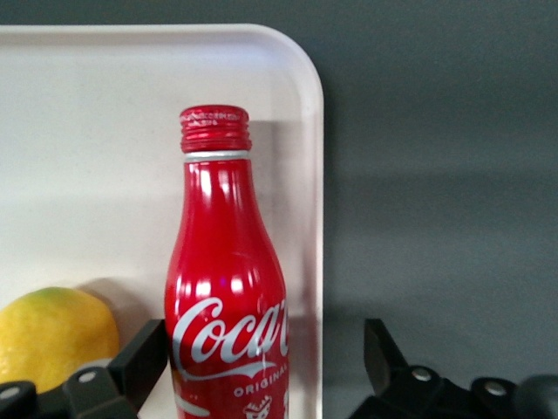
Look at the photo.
<question>Which has the lower depth value, the surface at x=153, y=234 or the surface at x=143, y=371? Tell me briefly.</question>
<answer>The surface at x=143, y=371 is closer to the camera.</answer>
<question>Check whether the distance from the camera to the surface at x=542, y=304 exceeds 8.4 cm.</question>
<answer>yes</answer>
<question>What's the distance from my viewpoint to the surface at x=471, y=237? Tell me briefly.</question>
<answer>Maybe 17 cm.</answer>
<question>How much distance lies between the surface at x=471, y=237 and the surface at x=486, y=251, point to point? Tell me briefly.</question>
<answer>Roughly 1 cm in a straight line.</answer>
<question>Depth to the surface at x=486, y=251, please. Tell me briefly.</question>
<answer>Its depth is about 18 cm.</answer>
<question>So how far away from us is the surface at x=29, y=244 in this picture? Tell me briefly.</question>
<answer>Around 17 cm.</answer>
<question>i need the depth for the surface at x=529, y=49
Tell me briefly.</question>
<answer>Roughly 16 cm.</answer>
